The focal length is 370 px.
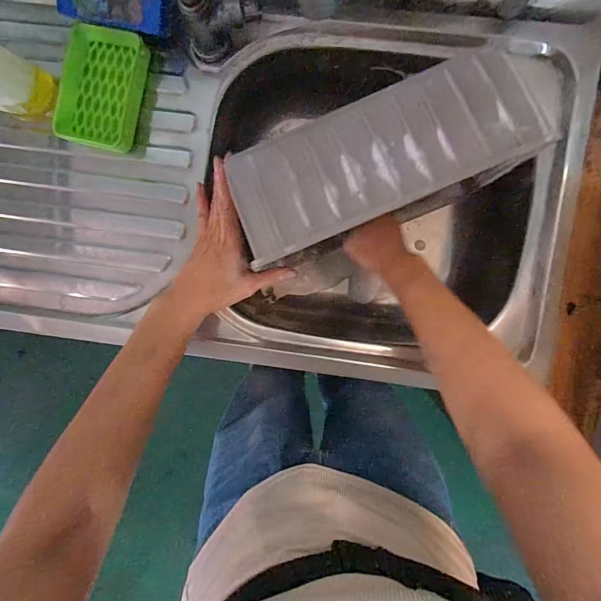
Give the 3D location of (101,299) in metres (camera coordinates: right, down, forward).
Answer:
(-0.234, -0.004, 0.426)

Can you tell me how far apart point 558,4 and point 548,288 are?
0.954 feet

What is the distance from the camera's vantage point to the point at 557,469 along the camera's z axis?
258mm

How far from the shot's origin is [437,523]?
40.6cm

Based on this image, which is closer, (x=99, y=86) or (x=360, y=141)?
(x=360, y=141)

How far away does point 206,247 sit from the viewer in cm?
36.1

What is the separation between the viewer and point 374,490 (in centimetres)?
40.7

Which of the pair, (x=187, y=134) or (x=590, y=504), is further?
(x=187, y=134)

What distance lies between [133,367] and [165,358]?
0.027m

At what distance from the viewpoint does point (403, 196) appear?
0.319 m

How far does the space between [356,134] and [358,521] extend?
1.141ft

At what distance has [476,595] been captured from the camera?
0.386 metres

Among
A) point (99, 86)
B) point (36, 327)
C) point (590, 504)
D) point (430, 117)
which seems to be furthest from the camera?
point (36, 327)

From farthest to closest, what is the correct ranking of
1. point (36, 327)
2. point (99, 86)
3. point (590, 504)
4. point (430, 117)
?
point (36, 327)
point (99, 86)
point (430, 117)
point (590, 504)

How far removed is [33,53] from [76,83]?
0.090 meters

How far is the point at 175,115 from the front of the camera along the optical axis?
397 mm

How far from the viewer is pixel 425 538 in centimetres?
37.7

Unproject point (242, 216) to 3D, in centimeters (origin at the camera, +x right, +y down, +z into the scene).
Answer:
(-5.3, -7.7, 32.6)

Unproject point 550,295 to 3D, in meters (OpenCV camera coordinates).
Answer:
(0.264, -0.008, 0.407)

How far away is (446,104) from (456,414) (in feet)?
0.888

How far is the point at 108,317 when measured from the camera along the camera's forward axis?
43.5 centimetres

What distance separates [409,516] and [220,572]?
0.187 m

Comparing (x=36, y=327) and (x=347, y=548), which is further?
(x=36, y=327)
